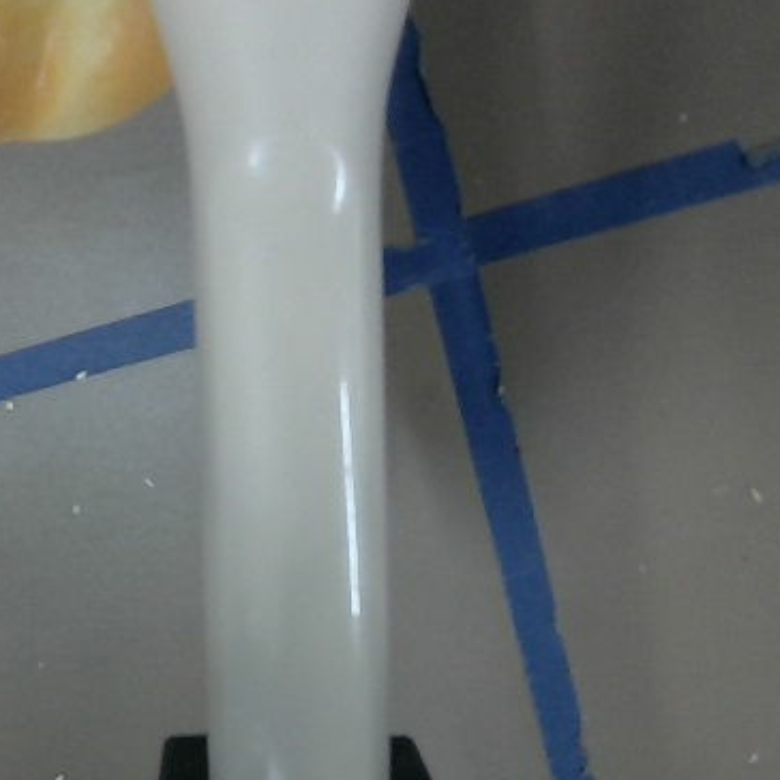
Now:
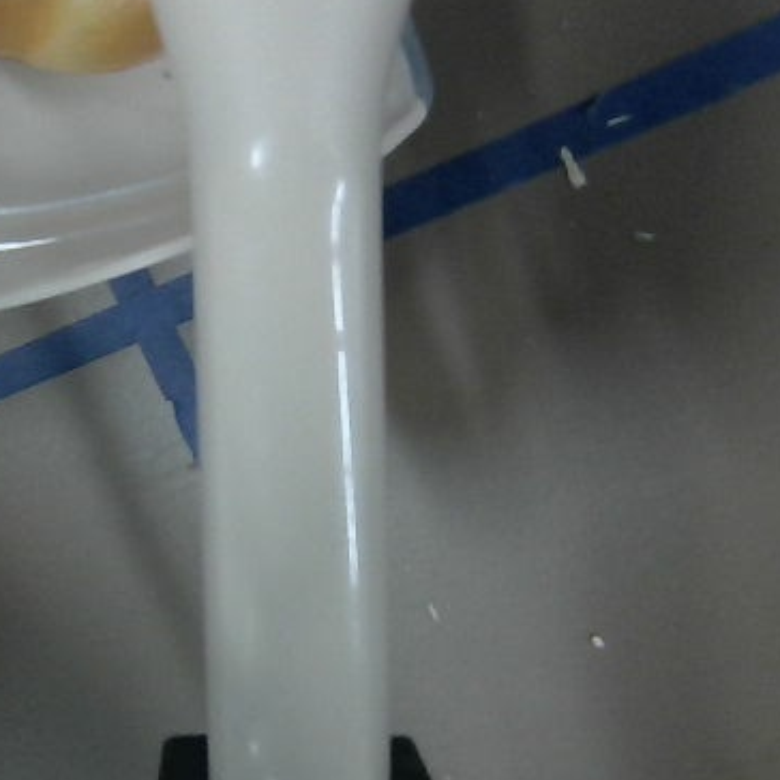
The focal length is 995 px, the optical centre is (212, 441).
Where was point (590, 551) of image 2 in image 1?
out of view
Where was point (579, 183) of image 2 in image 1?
out of view
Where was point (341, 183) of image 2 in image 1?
moved
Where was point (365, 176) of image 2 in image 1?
moved
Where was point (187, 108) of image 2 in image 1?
moved
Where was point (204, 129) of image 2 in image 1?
moved
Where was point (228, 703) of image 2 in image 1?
moved
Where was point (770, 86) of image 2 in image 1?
out of view
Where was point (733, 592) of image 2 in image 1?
out of view
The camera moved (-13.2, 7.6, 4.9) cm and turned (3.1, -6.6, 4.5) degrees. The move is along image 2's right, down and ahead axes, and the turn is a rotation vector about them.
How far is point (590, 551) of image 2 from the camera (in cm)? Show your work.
Same point in image 1: out of view, so can't triangulate
Estimated depth ≈ 21.9 cm
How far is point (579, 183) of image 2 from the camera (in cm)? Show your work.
Same point in image 1: out of view, so can't triangulate
Estimated depth ≈ 19.2 cm
